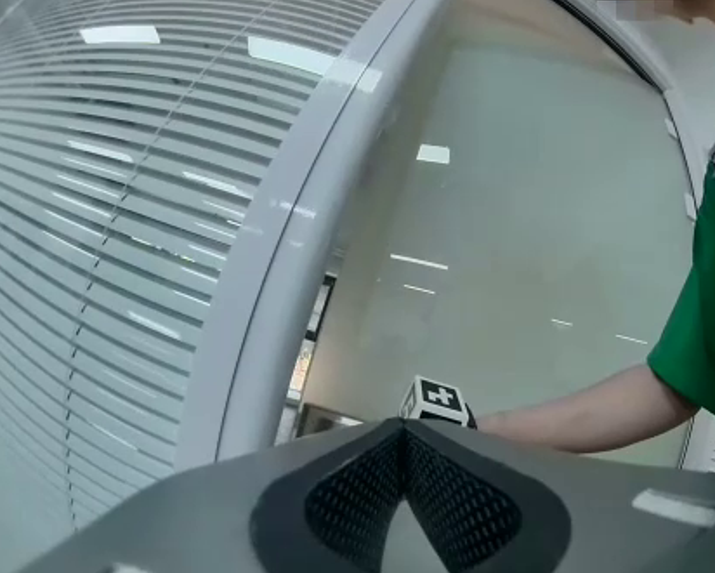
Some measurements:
[INFO] camera range to point (285,153): 20.7 cm
[INFO] depth to point (334,174): 20.1 cm
[INFO] estimated depth of point (275,176): 20.4 cm
[INFO] point (181,275) z-depth: 19.7 cm
[INFO] camera range to point (259,233): 19.7 cm
